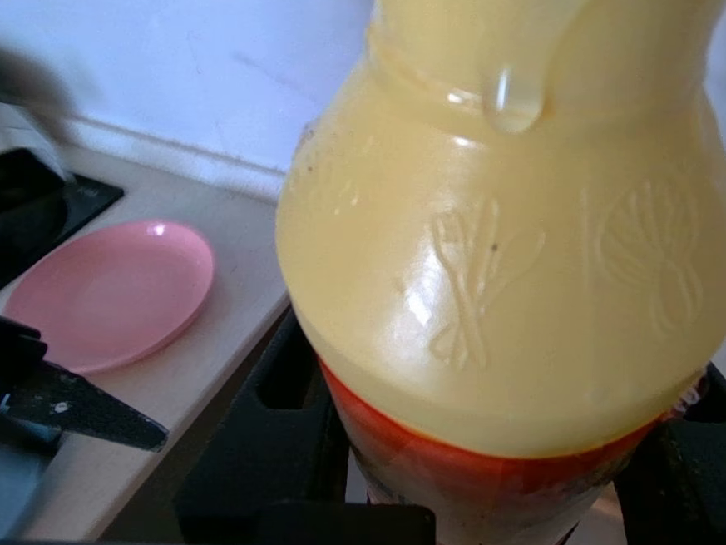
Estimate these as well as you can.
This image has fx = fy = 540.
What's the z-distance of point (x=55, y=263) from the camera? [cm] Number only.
61.3

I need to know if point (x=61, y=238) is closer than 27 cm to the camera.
No

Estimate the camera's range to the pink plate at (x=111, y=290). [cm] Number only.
59.3

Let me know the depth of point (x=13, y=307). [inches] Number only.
22.4

